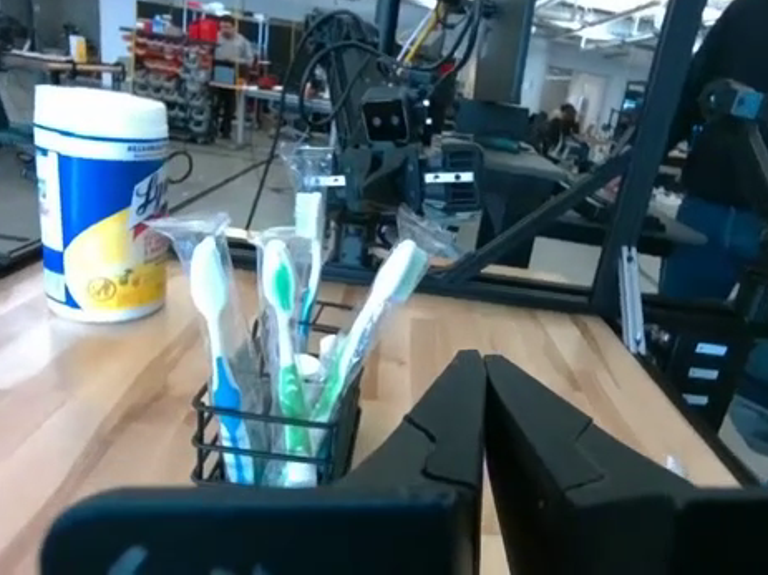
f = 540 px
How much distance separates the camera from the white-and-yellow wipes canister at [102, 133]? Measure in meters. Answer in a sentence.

The distance from the camera to the white-and-yellow wipes canister at [102, 133] is 0.462 meters.

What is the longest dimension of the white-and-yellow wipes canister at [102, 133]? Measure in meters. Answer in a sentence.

Along its longest axis, the white-and-yellow wipes canister at [102, 133] measures 0.215 meters.

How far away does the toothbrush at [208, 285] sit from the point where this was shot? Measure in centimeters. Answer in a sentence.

The toothbrush at [208, 285] sits 23.4 centimeters from the camera.

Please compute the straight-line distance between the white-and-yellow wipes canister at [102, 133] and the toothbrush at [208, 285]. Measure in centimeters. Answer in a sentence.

The actual distance between the white-and-yellow wipes canister at [102, 133] and the toothbrush at [208, 285] is close to 32.4 centimeters.

